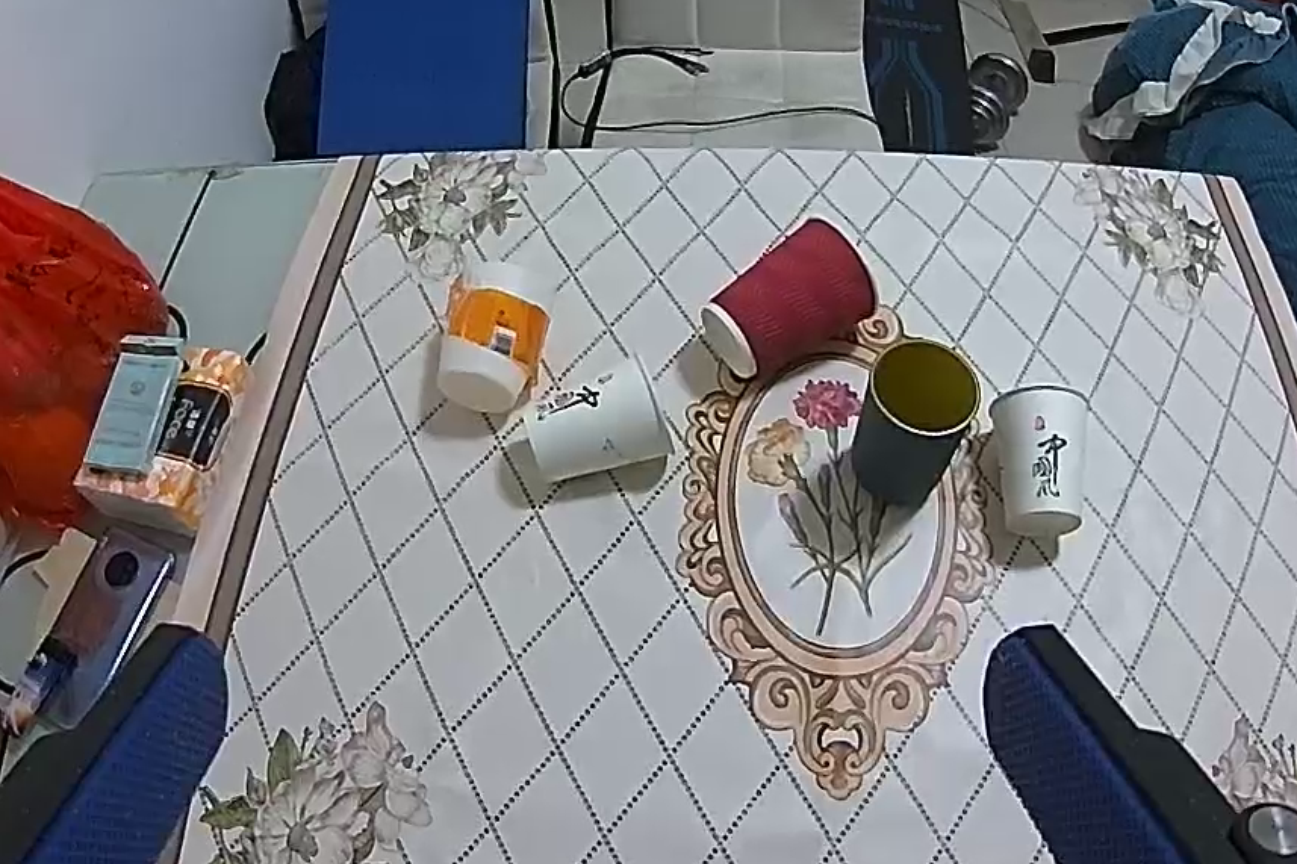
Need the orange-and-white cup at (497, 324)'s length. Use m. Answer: about 0.10 meters
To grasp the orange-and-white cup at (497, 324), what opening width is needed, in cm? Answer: about 7 centimeters
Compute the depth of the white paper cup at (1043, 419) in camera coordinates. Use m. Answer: about 0.56 meters
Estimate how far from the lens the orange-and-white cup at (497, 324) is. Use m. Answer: about 0.64 meters
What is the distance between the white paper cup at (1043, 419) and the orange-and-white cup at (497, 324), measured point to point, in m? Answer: about 0.38 meters
